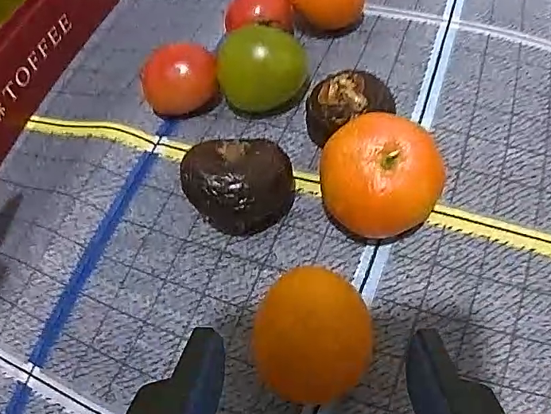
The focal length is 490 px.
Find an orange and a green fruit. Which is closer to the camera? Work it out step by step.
Orange: at (314, 327), depth: about 12.4 cm
Green fruit: at (261, 68), depth: about 18.2 cm
Compare the depths: 12.4 < 18.2
Closer: orange
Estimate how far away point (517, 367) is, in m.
0.139
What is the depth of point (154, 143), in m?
0.203
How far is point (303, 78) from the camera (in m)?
0.192
